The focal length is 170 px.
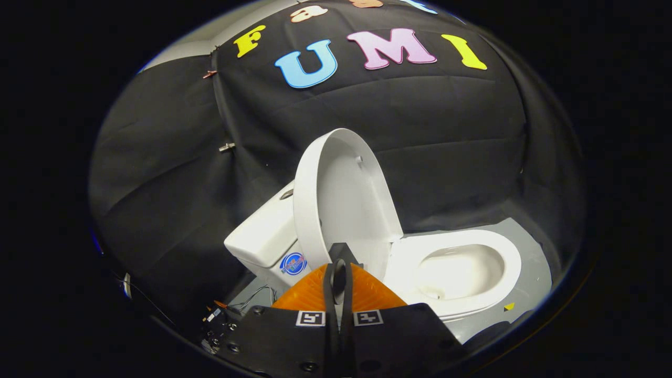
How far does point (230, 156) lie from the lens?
100.9cm

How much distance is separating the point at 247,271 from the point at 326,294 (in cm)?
135.3

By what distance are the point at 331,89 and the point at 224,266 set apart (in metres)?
1.430

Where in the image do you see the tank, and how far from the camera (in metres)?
[262,236], 0.204 metres

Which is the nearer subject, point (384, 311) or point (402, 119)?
point (384, 311)

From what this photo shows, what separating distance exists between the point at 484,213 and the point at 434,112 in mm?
766

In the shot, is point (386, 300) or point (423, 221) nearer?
point (386, 300)

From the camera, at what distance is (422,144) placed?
2.390ft

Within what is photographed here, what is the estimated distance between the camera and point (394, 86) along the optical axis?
23.79 inches

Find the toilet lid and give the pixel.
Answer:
(341,197)

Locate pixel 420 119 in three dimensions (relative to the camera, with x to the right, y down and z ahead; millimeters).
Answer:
(369, -405, 661)

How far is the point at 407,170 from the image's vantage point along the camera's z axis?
2.718 ft

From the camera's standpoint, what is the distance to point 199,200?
2.723 ft

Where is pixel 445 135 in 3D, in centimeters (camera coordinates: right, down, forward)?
(50.1, -33.3, 66.3)

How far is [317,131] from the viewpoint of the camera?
2.743ft

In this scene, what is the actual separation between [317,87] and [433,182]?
2.708 ft

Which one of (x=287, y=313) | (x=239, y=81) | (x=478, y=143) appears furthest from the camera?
(x=239, y=81)

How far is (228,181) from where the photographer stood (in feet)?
3.303

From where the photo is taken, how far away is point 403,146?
0.765 meters
